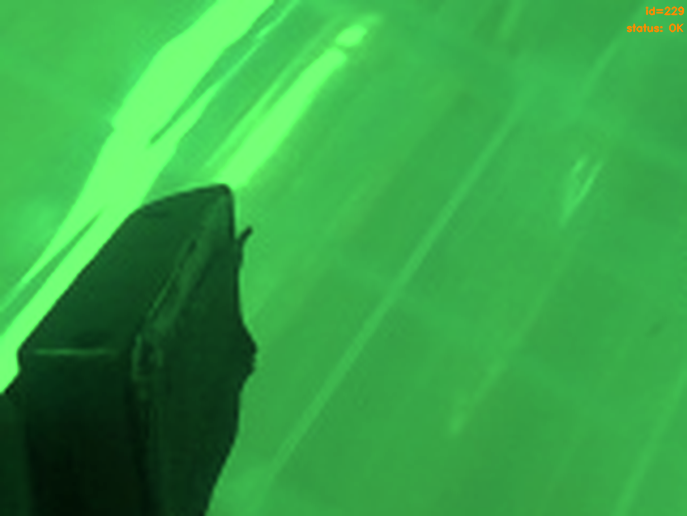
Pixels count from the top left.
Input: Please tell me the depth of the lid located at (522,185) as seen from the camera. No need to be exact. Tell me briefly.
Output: Roughly 0.35m from the viewpoint.
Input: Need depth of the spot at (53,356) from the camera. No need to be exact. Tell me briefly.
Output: Close to 0.08m.
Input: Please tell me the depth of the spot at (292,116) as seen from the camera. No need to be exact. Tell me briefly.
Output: About 0.36m from the camera.
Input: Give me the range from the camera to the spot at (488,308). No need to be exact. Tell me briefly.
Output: About 0.33m from the camera.
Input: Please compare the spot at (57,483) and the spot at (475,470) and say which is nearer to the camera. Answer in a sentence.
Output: The spot at (57,483) is in front.
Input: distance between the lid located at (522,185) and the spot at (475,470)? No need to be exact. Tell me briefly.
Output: Somewhere around 0.11m.
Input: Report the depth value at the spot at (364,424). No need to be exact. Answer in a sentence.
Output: Its depth is about 0.31m.
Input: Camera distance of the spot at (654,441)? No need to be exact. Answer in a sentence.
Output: That's 0.31m.
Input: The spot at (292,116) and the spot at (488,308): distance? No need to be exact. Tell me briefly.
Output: Roughly 0.11m.
